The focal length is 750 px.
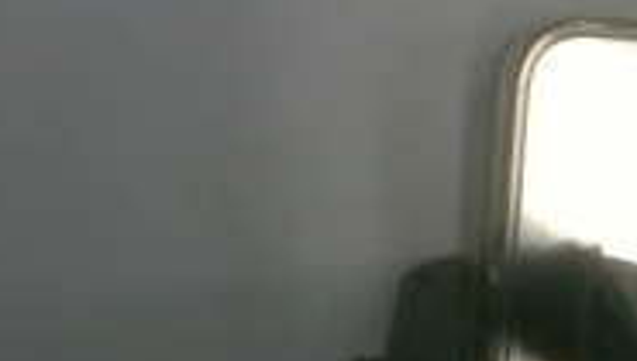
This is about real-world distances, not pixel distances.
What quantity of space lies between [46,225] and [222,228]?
0.023m

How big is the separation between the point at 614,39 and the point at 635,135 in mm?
14

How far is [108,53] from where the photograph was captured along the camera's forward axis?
0.104m

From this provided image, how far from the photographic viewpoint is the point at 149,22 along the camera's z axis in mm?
103

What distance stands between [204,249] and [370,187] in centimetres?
2.4

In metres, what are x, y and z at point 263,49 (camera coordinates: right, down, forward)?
(-0.007, -0.017, 0.103)

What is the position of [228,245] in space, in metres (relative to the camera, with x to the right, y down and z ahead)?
(-0.012, 0.009, 0.107)

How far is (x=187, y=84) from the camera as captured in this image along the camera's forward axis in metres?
0.104

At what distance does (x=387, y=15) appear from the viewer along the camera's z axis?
0.334 ft

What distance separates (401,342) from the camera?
0.244ft

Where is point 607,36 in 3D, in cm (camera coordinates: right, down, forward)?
(4.0, -2.0, 10.1)

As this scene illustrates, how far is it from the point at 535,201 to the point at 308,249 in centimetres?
3.3

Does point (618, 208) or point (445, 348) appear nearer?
point (445, 348)

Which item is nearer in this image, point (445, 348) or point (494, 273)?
point (445, 348)

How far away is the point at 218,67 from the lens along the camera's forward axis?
10.4 cm

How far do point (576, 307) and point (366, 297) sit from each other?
3.0 centimetres

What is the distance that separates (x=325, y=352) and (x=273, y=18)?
1.82 inches

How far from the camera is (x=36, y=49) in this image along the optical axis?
10.4cm

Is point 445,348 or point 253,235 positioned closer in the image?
point 445,348

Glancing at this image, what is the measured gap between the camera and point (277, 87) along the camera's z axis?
10.4cm

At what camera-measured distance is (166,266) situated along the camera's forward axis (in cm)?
10.7
